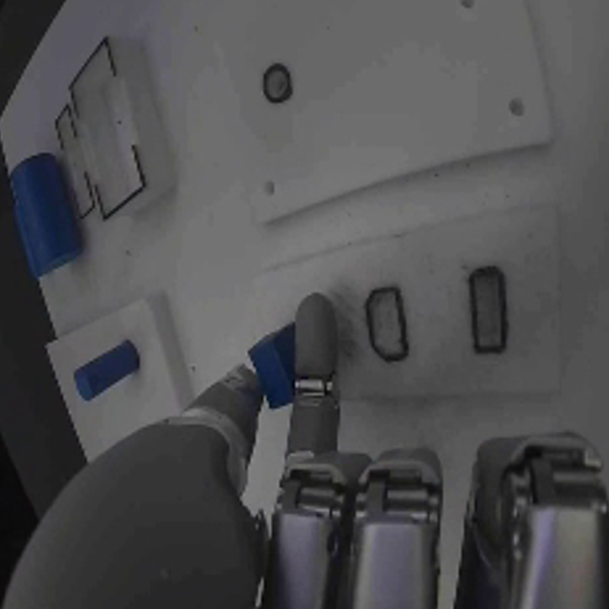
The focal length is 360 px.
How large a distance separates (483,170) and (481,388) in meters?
0.062

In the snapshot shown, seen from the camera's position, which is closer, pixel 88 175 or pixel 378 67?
pixel 378 67

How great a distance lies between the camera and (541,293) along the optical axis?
10.9cm

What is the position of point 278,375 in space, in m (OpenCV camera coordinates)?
(-0.010, 0.021, 0.129)

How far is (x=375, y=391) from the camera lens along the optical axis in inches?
5.61

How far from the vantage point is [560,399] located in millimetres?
118

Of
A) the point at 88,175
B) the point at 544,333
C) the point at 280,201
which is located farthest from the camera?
the point at 88,175

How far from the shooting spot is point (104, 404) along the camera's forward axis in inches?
8.66

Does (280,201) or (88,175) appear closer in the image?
(280,201)

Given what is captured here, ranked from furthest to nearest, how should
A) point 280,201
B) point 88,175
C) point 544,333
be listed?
point 88,175, point 280,201, point 544,333

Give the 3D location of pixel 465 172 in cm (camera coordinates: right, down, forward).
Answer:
(5.6, -3.9, 12.1)

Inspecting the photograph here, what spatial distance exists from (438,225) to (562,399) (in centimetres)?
7.1

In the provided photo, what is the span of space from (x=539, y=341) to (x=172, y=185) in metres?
0.167

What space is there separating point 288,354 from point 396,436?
0.191 ft

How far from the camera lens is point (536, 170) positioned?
0.360 feet

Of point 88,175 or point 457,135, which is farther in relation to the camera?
point 88,175

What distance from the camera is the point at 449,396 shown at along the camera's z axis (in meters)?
0.138

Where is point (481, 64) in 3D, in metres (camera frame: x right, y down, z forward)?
(0.057, -0.064, 0.104)

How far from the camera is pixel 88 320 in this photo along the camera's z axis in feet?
0.748

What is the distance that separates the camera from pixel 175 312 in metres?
0.190

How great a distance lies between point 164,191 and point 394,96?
11.1cm

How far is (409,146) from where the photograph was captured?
0.392ft

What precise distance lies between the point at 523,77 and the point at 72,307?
28.1 centimetres
